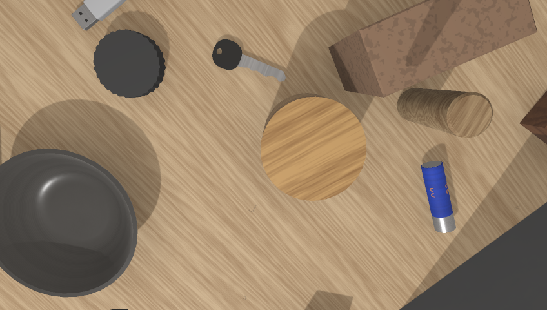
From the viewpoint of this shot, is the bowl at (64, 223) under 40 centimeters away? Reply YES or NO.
YES

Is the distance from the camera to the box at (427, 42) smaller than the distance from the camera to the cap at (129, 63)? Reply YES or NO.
YES

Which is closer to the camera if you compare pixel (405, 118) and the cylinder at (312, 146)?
the cylinder at (312, 146)

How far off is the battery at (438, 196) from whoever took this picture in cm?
~24.9 centimeters

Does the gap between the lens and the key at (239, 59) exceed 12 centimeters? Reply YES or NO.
YES

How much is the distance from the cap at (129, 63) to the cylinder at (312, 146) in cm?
~13.1 centimeters

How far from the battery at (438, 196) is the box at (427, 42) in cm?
~13.2 centimeters

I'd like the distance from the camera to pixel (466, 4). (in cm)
~15.0 centimeters

